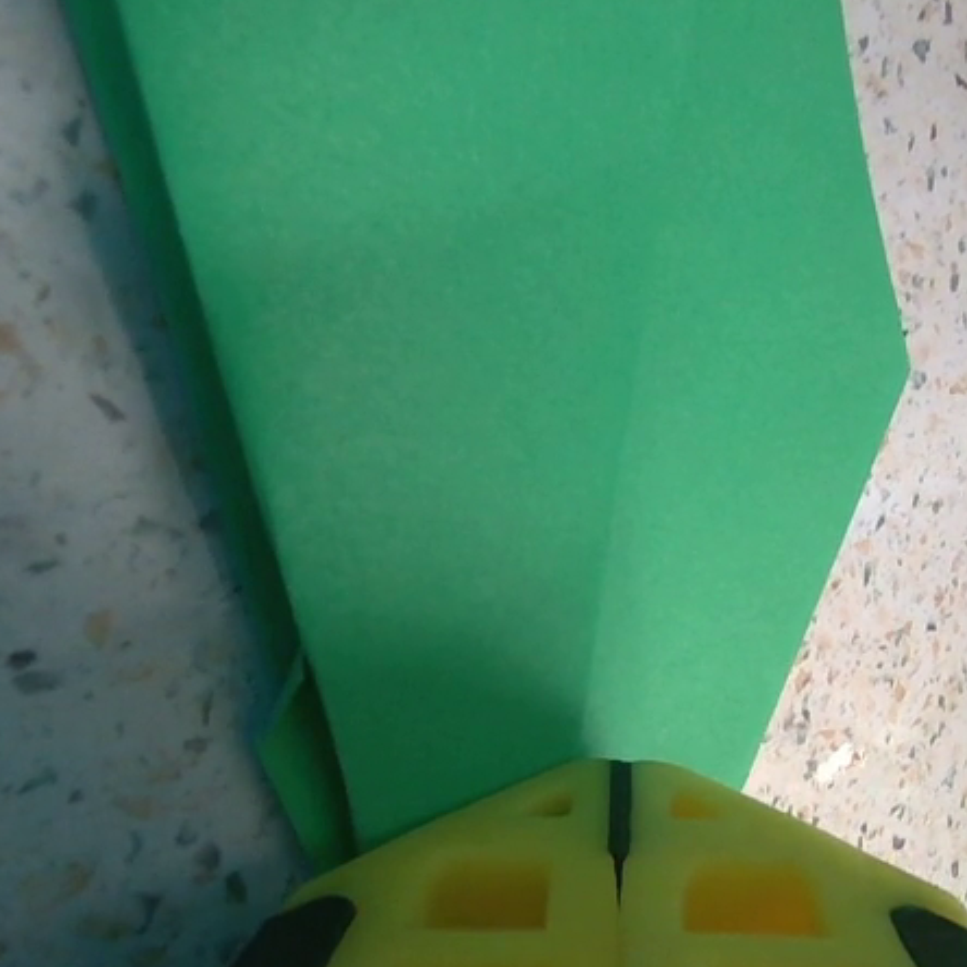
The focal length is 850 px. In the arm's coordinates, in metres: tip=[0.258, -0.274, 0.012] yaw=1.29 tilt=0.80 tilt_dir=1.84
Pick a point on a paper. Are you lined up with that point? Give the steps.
Paper: pixel (523, 369)
Spot straight below the gripper: (604, 800)
Gap right in the picture ≈ -0.011 m
Gap up in the picture ≈ 0.048 m
Picture right, in the arm's axes = (cos(yaw), sin(yaw)) = (cos(1.29), sin(1.29)) = (0.277, 0.961)
Picture up, in the arm's axes = (-sin(yaw), cos(yaw)) = (-0.961, 0.277)
Move = gap right × picture right + gap up × picture up = -0.011 × (0.277, 0.961) + 0.048 × (-0.961, 0.277) = (-0.049, 0.003) m
Goal = tip + move = (0.258, -0.274) + (-0.049, 0.003) = (0.209, -0.271) m
Distance to move = √((-0.049)² + 0.003²) = 0.049 m
Lined up (within 0.02 m)? 0.049 ≥ 0.02, so no
